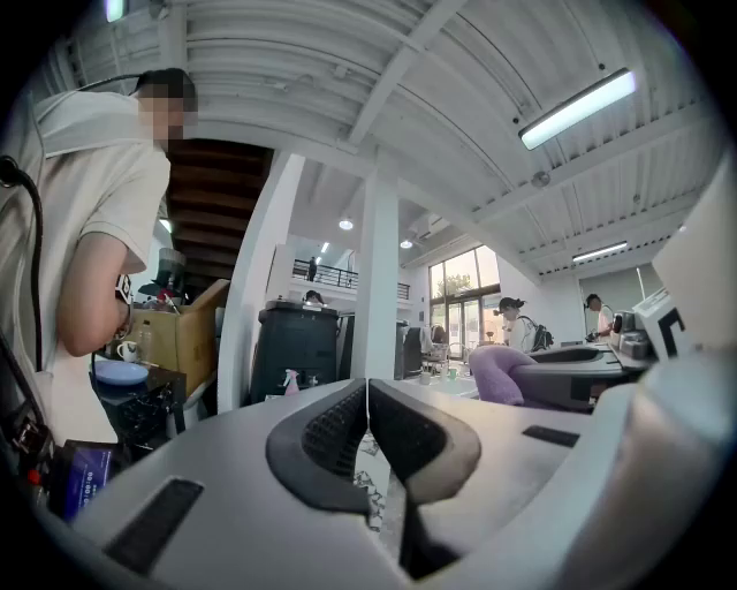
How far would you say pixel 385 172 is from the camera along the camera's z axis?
1.364 metres

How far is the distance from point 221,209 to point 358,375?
226.8cm

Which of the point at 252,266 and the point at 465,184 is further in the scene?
the point at 465,184

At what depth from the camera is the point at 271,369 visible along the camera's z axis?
93.3 centimetres

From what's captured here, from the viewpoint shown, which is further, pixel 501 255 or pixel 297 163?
pixel 501 255

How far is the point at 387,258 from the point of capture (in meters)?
1.172

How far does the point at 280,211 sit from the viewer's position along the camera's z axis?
1633mm

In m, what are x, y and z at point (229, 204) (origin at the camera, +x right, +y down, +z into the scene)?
(-1.500, -0.994, 1.486)

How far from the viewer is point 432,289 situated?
221.62 inches

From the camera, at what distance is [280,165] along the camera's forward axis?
1.154 meters

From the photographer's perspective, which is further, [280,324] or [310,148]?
[310,148]

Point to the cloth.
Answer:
[499, 376]

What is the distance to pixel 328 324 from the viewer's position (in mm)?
1211

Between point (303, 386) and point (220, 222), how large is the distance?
6.622ft

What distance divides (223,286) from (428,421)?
3.805ft

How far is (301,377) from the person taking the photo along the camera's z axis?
1011 millimetres

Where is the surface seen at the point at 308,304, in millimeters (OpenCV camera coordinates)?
(-375, 60, 1071)

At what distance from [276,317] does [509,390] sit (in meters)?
1.133
